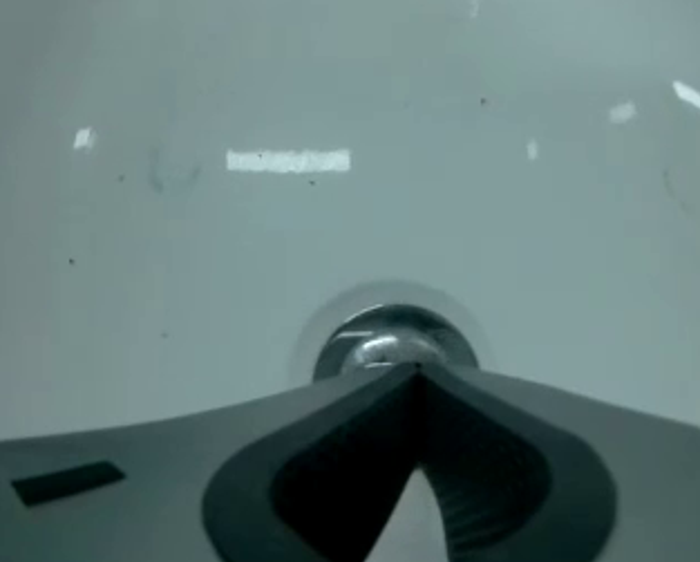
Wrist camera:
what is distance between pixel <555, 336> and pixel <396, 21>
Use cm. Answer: 20.7 centimetres
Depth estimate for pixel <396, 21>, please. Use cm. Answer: 15.8 centimetres
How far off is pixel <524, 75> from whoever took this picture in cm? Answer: 15.5 centimetres
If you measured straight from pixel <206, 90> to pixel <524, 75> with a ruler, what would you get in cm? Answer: 19.0 centimetres
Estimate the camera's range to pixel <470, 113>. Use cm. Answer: 16.1 centimetres
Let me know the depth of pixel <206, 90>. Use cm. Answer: 17.5 centimetres
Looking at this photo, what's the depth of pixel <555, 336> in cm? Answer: 17.2 centimetres
